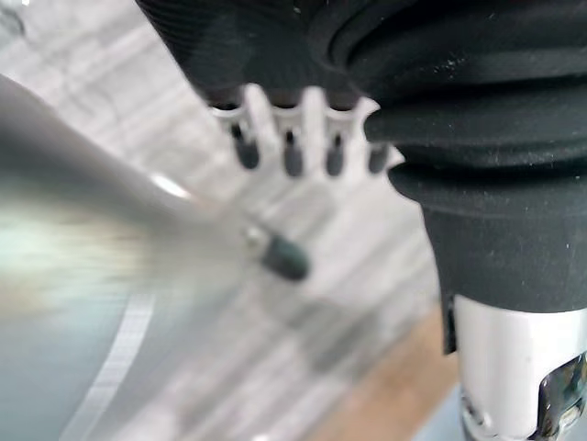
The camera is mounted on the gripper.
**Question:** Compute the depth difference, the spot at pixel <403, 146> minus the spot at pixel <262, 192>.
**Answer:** -43.2 cm

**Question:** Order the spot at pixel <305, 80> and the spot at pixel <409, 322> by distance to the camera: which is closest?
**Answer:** the spot at pixel <305, 80>

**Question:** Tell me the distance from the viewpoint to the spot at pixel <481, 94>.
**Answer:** 5.2 cm

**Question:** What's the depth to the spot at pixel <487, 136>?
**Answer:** 5.4 cm

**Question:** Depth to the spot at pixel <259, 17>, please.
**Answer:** 6.6 cm

